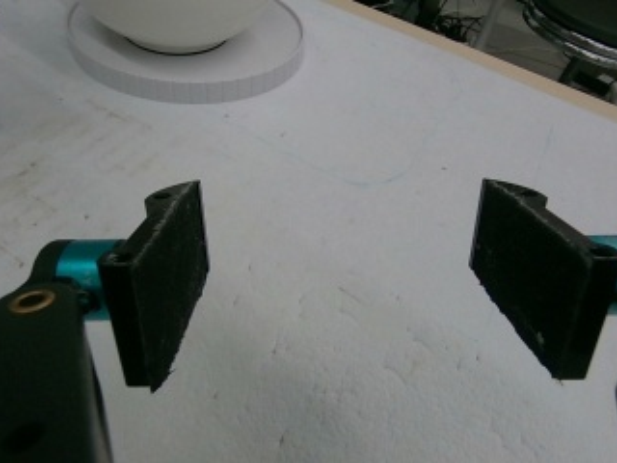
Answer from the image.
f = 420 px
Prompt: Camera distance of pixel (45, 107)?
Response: Approx. 9.6 in

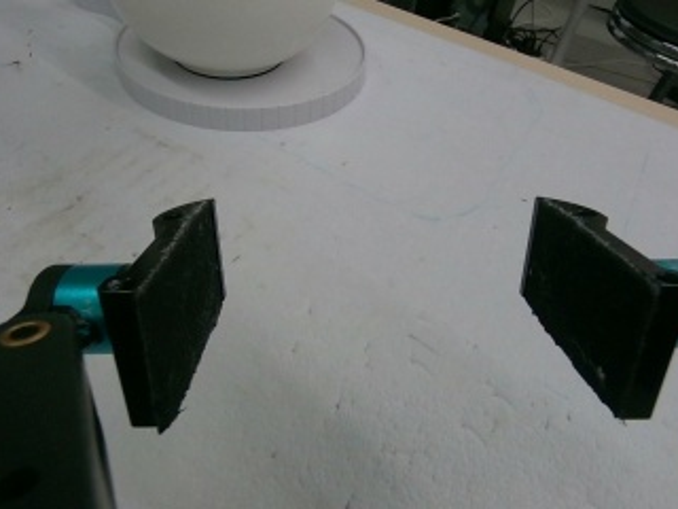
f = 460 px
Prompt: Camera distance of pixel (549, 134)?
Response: Approx. 11.5 in

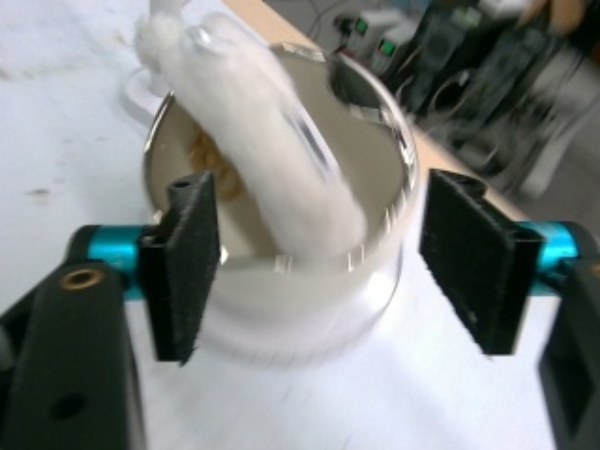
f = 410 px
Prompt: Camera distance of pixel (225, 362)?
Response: Approx. 8.3 in

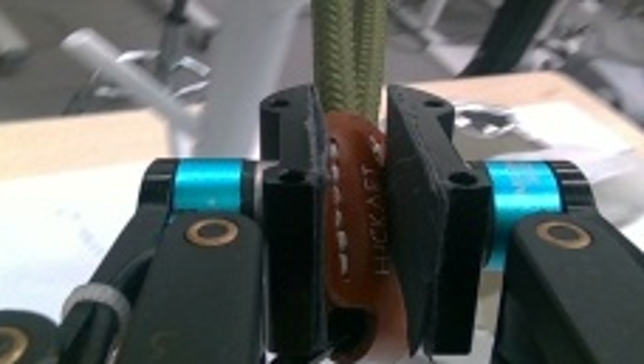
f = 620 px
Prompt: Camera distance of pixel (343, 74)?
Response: Approx. 4.7 in

